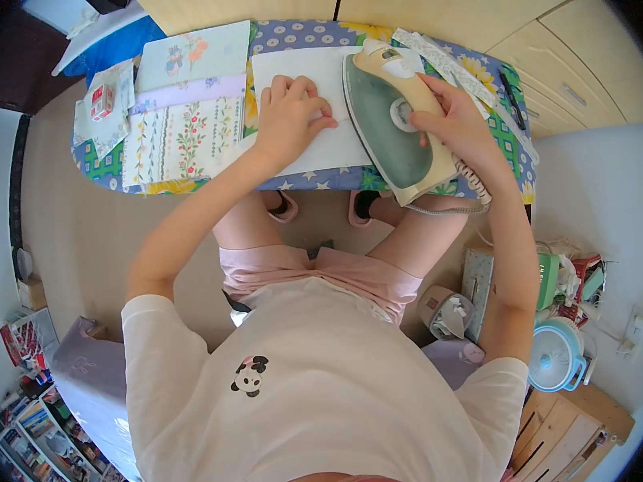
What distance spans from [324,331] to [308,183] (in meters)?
0.197

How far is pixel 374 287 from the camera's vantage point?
0.491 metres

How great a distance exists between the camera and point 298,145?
11.08 inches

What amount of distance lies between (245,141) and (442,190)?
0.983 feet

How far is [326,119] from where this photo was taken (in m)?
0.304

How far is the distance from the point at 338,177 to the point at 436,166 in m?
0.141

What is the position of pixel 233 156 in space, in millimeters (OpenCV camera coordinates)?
(-120, -118, 312)

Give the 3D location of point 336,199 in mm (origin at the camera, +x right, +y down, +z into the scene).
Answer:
(54, -154, 899)

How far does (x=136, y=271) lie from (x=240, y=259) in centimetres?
22.6

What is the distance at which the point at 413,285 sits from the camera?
0.490 m

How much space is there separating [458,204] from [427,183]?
0.194m

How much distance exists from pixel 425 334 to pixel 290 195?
2.371 ft

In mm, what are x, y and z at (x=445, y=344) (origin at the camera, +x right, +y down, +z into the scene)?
(472, 390, 793)

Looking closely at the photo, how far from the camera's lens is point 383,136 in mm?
280

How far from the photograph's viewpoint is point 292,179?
0.332 m

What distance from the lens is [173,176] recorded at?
0.306 metres

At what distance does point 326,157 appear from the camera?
1.075 ft

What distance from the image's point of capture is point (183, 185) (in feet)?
1.020
